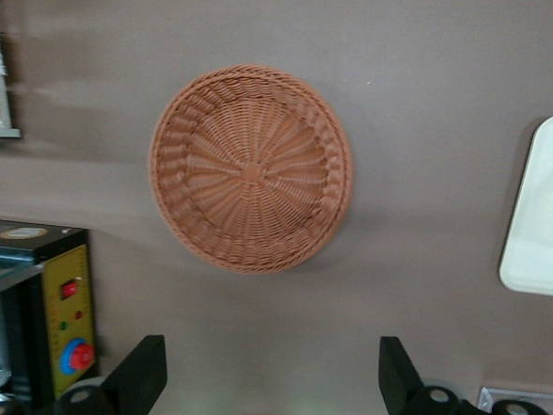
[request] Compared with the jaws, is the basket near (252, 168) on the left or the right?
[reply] Left
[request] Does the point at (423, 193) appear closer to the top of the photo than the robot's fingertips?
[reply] Yes
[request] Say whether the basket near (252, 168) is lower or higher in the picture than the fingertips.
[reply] Higher
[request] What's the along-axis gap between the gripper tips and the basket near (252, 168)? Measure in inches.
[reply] 16.2 in
